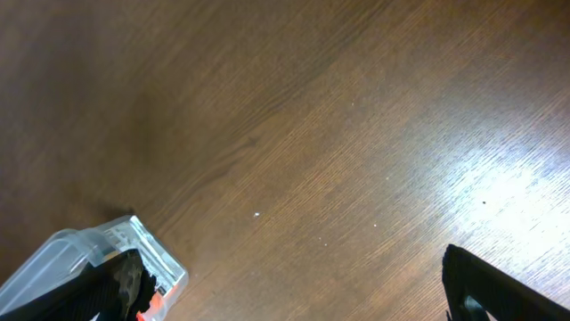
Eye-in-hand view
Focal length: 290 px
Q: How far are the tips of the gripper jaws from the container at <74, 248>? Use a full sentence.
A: Distance from the claw tips to the container at <74, 248> is estimated at 26.0 centimeters.
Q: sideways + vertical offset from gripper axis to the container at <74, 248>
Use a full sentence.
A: To line the gripper up with the container at <74, 248> in its own frame, it should move 19.3 centimeters left and 11.3 centimeters down.
